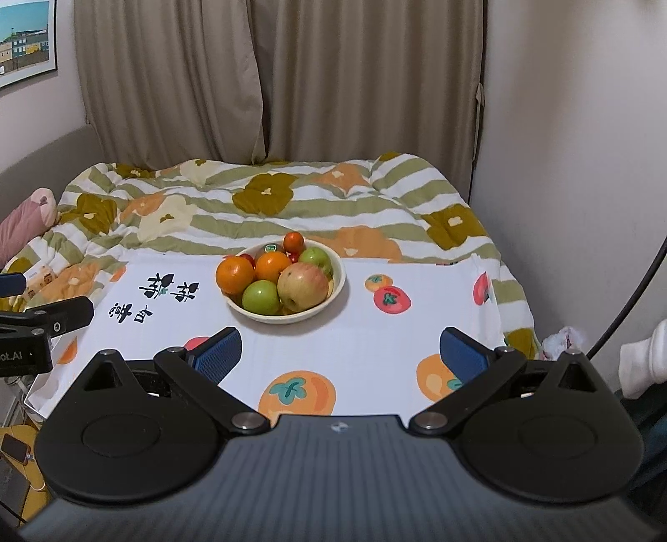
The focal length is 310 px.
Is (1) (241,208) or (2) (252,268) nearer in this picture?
(2) (252,268)

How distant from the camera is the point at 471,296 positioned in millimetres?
474

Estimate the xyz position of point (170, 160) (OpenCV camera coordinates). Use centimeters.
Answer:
(-93.3, -53.7, 150.3)

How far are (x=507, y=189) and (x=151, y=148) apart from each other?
5.938ft

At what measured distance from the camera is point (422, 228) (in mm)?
947

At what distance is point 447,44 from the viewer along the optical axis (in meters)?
1.12

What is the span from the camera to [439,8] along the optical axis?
101.6 cm

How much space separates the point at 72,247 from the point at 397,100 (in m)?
1.52

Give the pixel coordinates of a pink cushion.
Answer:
(25, 217)

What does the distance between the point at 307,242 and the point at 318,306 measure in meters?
0.17

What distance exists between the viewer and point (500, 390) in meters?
0.07

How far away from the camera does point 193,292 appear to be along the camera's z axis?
49.2cm

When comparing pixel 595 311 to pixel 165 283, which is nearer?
pixel 165 283

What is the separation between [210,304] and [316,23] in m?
1.27

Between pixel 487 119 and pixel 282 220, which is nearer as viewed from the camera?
pixel 282 220

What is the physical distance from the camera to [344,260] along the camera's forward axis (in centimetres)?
58.5

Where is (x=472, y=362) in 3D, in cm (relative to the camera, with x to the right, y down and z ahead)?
(4.8, 3.8, 9.8)

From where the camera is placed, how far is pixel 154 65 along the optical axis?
1.14 metres
